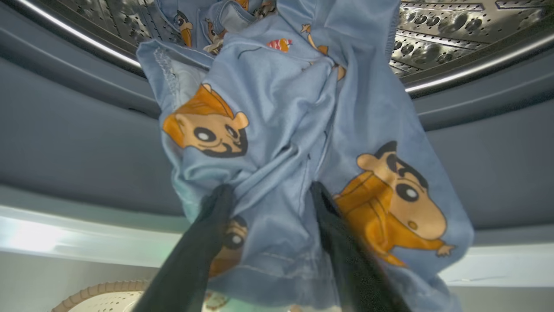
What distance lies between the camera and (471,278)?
0.124 m

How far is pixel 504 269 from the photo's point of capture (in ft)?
0.386

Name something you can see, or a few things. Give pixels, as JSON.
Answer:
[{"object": "grey rubber gasket", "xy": [78, 138]}, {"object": "light blue cartoon-printed fabric clothes", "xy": [281, 108]}, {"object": "perforated steel drum", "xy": [454, 35]}]
